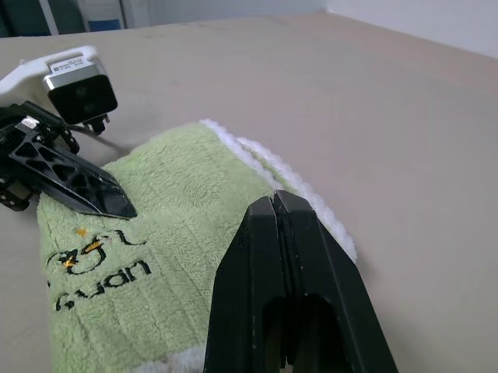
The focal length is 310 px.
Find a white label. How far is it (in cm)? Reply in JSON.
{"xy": [76, 62], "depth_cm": 20.7}
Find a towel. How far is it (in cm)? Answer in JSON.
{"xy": [130, 281], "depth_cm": 11.9}
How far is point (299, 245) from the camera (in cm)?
6.7
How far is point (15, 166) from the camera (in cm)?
16.6
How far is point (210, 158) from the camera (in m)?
0.18
